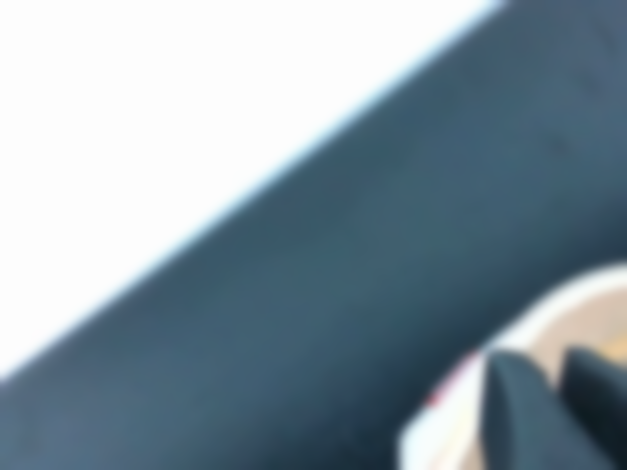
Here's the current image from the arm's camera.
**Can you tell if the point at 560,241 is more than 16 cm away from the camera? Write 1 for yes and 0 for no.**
1

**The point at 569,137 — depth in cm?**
about 33.7 cm

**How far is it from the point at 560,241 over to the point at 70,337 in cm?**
about 33.5 cm

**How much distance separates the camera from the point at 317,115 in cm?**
about 39.5 cm

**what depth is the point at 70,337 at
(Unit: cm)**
about 43.1 cm

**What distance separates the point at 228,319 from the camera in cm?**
about 39.0 cm

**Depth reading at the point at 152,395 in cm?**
about 39.9 cm

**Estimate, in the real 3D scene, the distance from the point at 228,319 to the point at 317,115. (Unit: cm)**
about 14.9 cm

